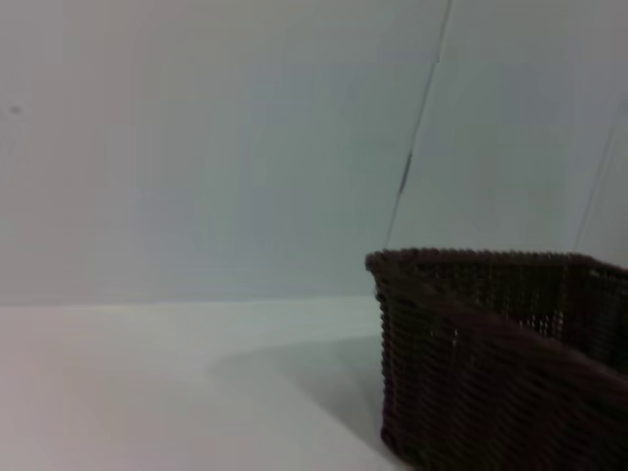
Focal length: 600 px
camera distance the spot at (x=530, y=129) minus the spot at (x=288, y=389) (millimetres) = 235
straight-line distance the spot at (x=581, y=382) to the spot at (x=530, y=129) (millimetres) = 469
front-most of the spot at (x=538, y=81), the spot at (x=243, y=207) = spot at (x=243, y=207)
the spot at (x=278, y=97) camera depth (millimetres) = 561
sensor-to-spot at (x=581, y=382) distance (millimetres) = 320
